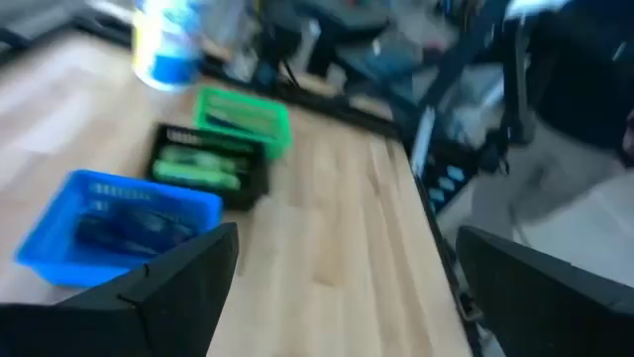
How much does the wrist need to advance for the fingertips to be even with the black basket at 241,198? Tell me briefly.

About 12.0 in along the axis.

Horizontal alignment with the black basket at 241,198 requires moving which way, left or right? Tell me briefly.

My answer: left.

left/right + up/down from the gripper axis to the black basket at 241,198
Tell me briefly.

Move 4.6 in left and 4.5 in down.

